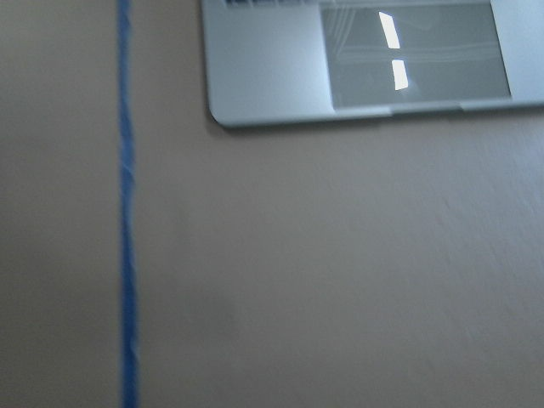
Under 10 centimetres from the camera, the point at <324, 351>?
No.
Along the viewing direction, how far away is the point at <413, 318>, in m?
Its depth is about 0.264 metres.
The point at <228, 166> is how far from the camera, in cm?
Estimated at 27.2 centimetres.
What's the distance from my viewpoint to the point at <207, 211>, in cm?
Estimated at 26.6 centimetres.
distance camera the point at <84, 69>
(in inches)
Around 10.9 inches.
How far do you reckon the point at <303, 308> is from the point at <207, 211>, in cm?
About 9.0 centimetres, straight-line.
